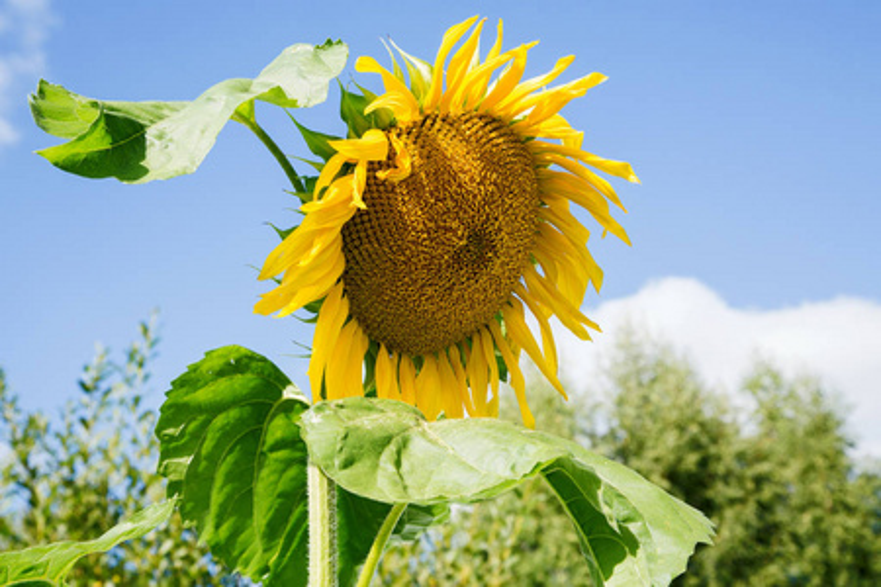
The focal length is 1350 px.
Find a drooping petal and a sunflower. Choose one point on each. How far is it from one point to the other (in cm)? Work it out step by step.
Drooping petal: at (513, 374), depth ≈ 86.8 cm
Sunflower: at (447, 233), depth ≈ 81.8 cm
Difference across the image ≈ 9.8 cm
Depth difference = 86.8 − 81.8 = 5.0 cm
Distance = √(difference across the image² + depth difference²) = √(9.8² + 5.0²) = 11.0 cm
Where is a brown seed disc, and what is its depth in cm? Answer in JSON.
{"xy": [441, 233], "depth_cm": 81.7}
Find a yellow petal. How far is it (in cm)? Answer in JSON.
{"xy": [325, 335], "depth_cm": 78.8}
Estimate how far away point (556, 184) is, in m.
0.872
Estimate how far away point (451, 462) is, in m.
0.608
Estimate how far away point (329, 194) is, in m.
0.748
